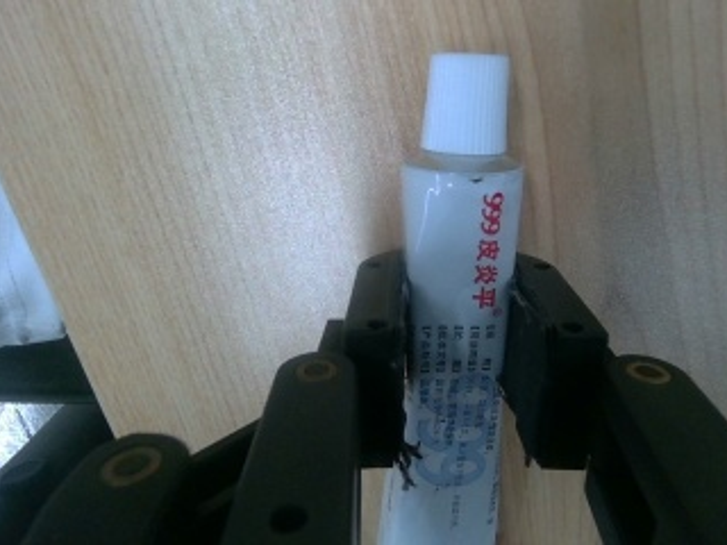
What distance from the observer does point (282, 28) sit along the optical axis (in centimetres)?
9.6

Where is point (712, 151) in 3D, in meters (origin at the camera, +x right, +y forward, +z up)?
(0.069, 0.091, 0.024)

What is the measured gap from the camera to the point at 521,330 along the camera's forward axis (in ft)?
0.252

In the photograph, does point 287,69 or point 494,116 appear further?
point 287,69

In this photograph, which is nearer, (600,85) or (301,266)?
(600,85)

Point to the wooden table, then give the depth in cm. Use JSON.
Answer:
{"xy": [205, 171], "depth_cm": 10.7}

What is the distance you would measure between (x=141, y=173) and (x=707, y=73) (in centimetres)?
11.5

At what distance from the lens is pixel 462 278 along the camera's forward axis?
7.7 centimetres

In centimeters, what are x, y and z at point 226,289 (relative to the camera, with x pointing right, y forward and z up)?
(-3.1, 11.6, -0.4)

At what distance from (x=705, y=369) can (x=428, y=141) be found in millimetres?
85

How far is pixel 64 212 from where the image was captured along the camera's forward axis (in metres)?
0.115

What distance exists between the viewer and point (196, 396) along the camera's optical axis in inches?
4.97

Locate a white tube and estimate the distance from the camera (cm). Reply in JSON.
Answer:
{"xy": [464, 248], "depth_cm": 7.5}

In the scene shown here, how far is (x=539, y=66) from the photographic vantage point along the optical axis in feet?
0.300

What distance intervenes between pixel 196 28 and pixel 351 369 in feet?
0.241

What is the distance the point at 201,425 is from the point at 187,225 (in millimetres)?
52

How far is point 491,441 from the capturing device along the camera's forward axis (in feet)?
0.289

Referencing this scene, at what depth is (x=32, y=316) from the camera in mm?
212

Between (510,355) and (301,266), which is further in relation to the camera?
(301,266)
